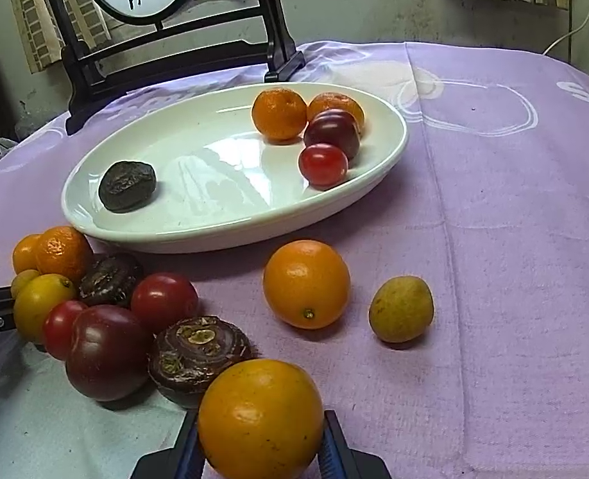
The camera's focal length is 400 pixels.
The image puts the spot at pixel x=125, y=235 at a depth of 19.1 centimeters.
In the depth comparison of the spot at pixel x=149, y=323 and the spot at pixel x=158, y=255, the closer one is the spot at pixel x=149, y=323.
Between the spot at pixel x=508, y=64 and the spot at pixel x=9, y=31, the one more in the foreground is the spot at pixel x=508, y=64.
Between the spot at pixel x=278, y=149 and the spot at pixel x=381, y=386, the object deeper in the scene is the spot at pixel x=278, y=149.
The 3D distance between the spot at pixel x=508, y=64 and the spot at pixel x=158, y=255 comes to 49.8 centimeters.
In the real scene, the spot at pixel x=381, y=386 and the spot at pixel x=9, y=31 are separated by 179.0 centimeters, point to point.
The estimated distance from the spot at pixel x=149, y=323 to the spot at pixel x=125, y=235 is 5.4 centimeters.
